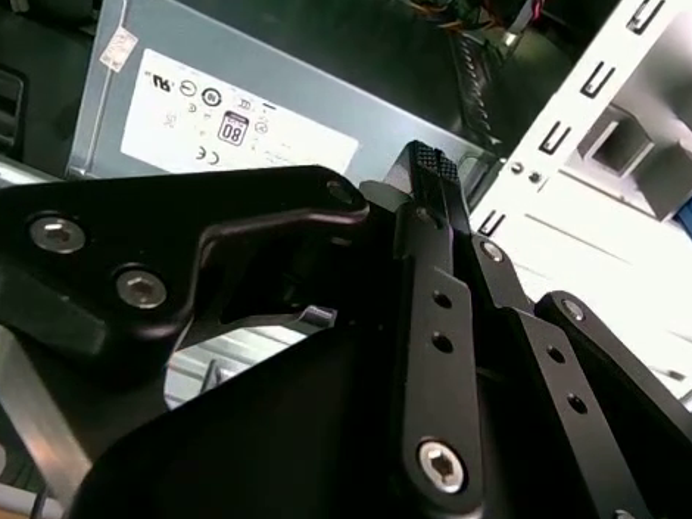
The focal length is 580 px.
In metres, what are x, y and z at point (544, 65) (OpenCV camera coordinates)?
(0.082, -0.080, 0.230)

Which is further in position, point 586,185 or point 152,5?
point 586,185

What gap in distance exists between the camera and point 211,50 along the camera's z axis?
19.0cm

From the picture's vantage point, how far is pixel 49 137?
254 millimetres

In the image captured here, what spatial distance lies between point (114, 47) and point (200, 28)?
0.101 ft

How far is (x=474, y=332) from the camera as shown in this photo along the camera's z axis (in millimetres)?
110

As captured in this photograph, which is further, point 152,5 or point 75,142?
point 75,142

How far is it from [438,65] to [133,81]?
127mm

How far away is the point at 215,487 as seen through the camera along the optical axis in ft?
0.203

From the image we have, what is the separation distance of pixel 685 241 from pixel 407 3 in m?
0.265

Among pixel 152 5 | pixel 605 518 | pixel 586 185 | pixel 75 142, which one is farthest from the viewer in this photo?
pixel 586 185

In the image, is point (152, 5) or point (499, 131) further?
point (499, 131)

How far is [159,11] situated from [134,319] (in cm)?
14.7

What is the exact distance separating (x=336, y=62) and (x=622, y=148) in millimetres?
209

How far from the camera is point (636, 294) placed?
1.431 feet

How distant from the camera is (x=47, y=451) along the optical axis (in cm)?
7.2

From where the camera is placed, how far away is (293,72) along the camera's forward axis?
192 millimetres

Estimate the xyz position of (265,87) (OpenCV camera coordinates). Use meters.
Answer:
(-0.027, -0.058, 0.196)

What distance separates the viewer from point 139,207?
0.086 meters

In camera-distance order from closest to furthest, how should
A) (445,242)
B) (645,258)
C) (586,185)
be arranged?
(445,242) < (586,185) < (645,258)

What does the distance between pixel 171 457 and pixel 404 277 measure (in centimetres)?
4.7

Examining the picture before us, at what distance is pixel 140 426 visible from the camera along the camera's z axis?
6.6cm

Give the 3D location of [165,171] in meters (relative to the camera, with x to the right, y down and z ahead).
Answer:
(-0.067, -0.033, 0.220)
